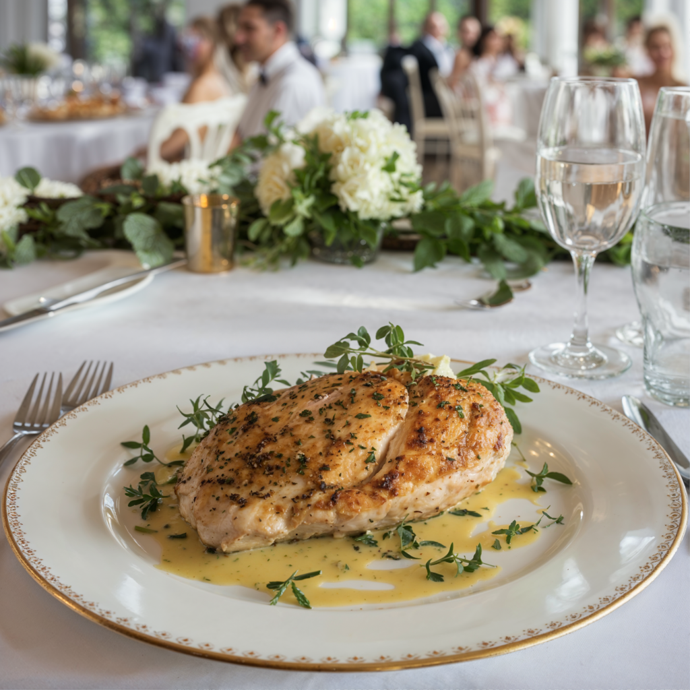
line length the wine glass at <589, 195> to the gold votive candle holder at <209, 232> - 0.333 m.
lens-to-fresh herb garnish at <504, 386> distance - 0.626 m.
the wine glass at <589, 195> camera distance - 0.709 m.
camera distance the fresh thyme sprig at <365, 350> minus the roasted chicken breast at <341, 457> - 0.086 m.
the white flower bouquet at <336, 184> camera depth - 0.899 m.
